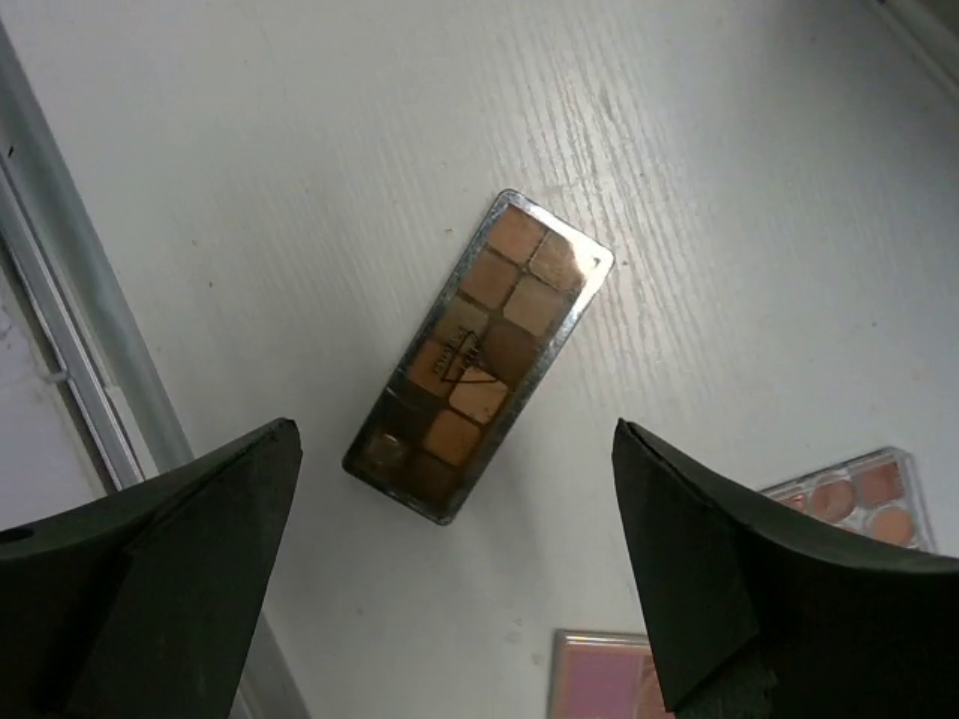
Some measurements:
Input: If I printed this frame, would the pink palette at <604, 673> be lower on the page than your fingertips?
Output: Yes.
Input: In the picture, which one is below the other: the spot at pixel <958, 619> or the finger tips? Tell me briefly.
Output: In the picture, the spot at pixel <958, 619> is below the finger tips.
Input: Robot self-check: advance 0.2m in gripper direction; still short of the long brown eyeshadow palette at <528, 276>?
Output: no
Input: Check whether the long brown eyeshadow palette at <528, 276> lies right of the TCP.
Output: yes
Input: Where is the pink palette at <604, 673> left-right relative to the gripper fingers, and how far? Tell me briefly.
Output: 0.061m to the right.
